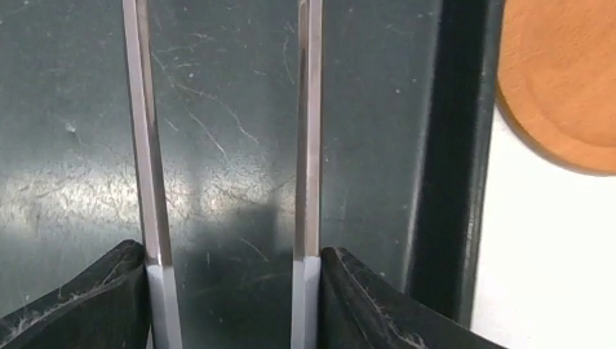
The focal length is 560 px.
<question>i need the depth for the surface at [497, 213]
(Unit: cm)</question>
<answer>The surface at [497, 213] sits about 21.8 centimeters away.</answer>
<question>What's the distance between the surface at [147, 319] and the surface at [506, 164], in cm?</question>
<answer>14.7 centimeters</answer>
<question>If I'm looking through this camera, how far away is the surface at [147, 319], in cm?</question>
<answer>About 13.8 centimeters from the camera.</answer>
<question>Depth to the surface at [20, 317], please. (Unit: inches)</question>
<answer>3.5 inches.</answer>
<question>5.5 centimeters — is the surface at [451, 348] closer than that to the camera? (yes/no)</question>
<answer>no</answer>
